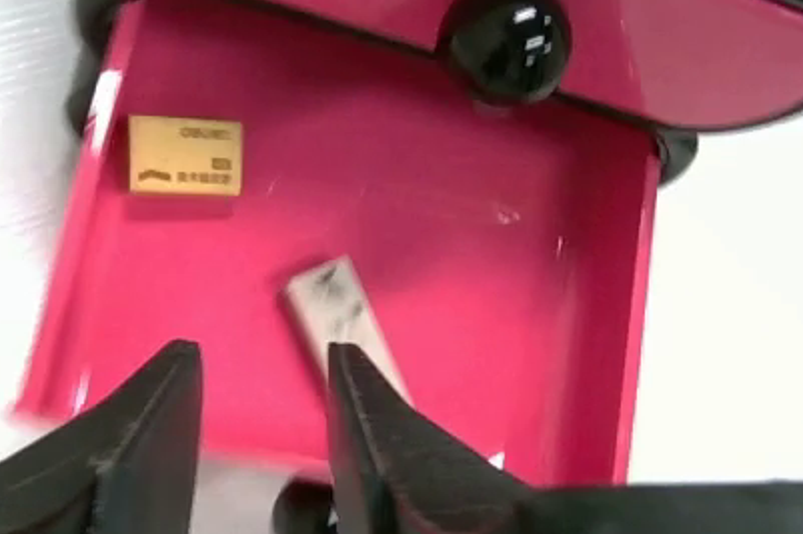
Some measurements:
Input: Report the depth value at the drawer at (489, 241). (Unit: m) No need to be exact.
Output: 0.26m
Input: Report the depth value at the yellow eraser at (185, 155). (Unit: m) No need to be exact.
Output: 0.22m
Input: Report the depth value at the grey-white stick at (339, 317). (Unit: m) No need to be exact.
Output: 0.23m
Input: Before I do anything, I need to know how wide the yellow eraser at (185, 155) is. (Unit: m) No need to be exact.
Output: 0.02m
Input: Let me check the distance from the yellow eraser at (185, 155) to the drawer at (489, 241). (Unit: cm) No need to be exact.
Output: 10cm
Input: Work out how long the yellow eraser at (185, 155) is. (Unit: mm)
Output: 32mm
